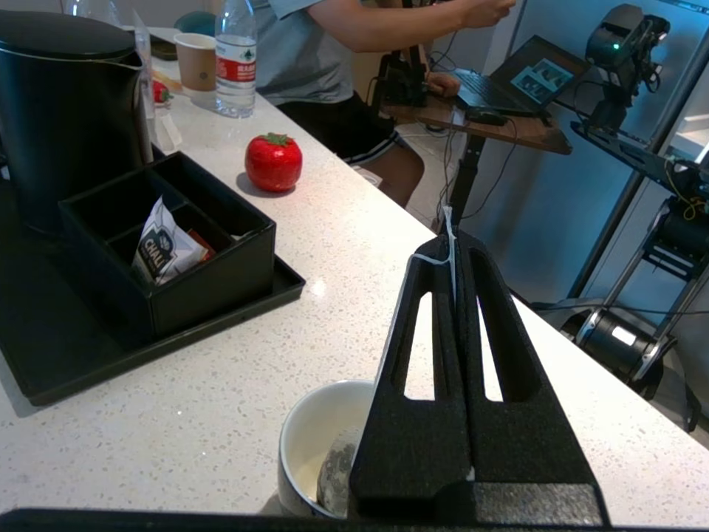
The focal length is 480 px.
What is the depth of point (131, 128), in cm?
45.2
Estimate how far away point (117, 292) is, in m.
0.401
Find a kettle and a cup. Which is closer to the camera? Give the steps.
Kettle: at (60, 60), depth ≈ 38.7 cm
Cup: at (194, 45), depth ≈ 79.7 cm
Comparison: 38.7 < 79.7
Answer: kettle
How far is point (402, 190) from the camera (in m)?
1.591
